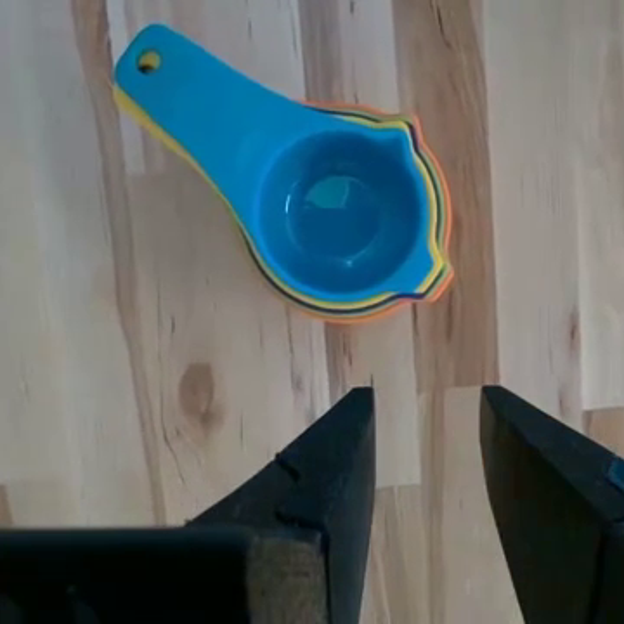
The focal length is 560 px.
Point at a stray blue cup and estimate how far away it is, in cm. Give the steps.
Location: (314, 174)
Opposite edges: (149, 129), (438, 252)
Size in the image = √((438 - 149)² + (252 - 129)²) = 314 px
Actual size ≈ 11.9 cm
Depth = focal length × actual size / size in the image = 560 × 11.9 / 314 = 21.2 cm
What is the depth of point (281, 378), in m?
0.284
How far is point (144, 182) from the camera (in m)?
0.268
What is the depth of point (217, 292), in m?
0.277
